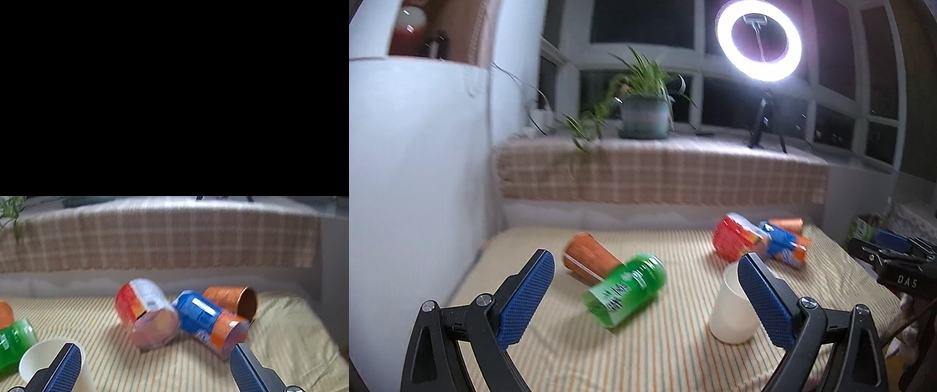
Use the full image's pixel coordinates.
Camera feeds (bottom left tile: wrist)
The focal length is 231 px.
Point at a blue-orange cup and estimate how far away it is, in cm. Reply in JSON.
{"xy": [209, 324], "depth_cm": 31.7}
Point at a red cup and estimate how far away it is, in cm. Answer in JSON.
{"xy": [147, 318], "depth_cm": 31.7}
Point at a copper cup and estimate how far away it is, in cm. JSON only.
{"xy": [235, 299], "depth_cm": 34.4}
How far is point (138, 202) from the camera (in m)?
0.486
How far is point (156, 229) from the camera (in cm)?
44.7
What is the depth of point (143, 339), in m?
0.333
